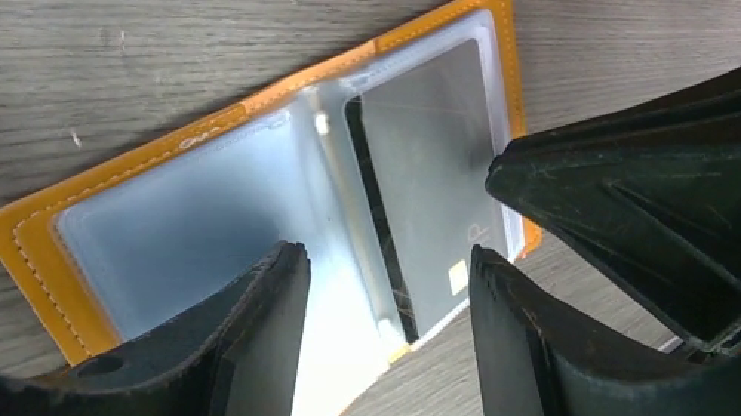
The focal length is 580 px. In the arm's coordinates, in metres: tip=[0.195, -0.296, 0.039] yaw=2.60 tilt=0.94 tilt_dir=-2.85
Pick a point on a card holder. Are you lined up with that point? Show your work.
Card holder: pixel (359, 157)
Going straight down, the gripper lands at: (332, 240)
Error right in the picture ≈ 0.008 m
Error up in the picture ≈ 0.024 m
Picture right, in the arm's axes = (cos(yaw), sin(yaw)) = (cos(2.60), sin(2.60)) = (-0.857, 0.516)
Picture up, in the arm's axes = (-sin(yaw), cos(yaw)) = (-0.516, -0.857)
Move = error right × picture right + error up × picture up = 0.008 × (-0.857, 0.516) + 0.024 × (-0.516, -0.857) = (-0.019, -0.016) m
New position = tip + move = (0.195, -0.296) + (-0.019, -0.016) = (0.176, -0.312) m
Length of the move = √((-0.019)² + (-0.016)²) = 0.025 m
Lined up (within 0.02 m)? 0.025 ≥ 0.02, so no
